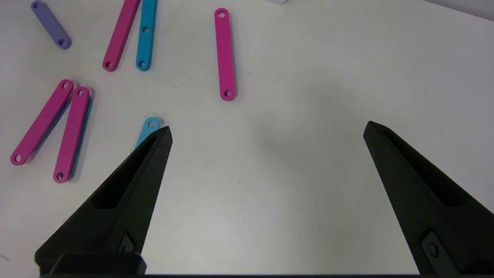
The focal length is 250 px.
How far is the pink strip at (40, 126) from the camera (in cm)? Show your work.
Physical size ~ 12.9 cm
Edges: (15, 165), (71, 81)
Size in pixels = sqrt((71 - 15)**2 + (165 - 81)**2) = 101 px
Distance from the camera = focal length * physical size / size in pixels = 250 * 12.9 / 101 = 31.9 cm
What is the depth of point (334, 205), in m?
0.31
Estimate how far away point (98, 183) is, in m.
0.33
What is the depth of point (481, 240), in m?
0.07
